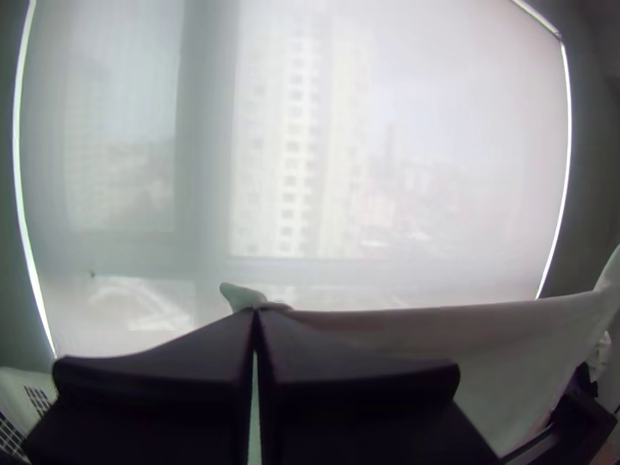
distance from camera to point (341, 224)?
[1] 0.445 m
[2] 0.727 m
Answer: 2
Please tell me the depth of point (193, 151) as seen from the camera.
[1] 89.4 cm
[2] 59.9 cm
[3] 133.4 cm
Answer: 2
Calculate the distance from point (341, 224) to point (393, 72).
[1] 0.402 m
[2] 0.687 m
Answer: 1
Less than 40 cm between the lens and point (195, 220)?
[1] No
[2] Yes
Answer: 1
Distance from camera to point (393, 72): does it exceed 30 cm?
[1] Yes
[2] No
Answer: 1
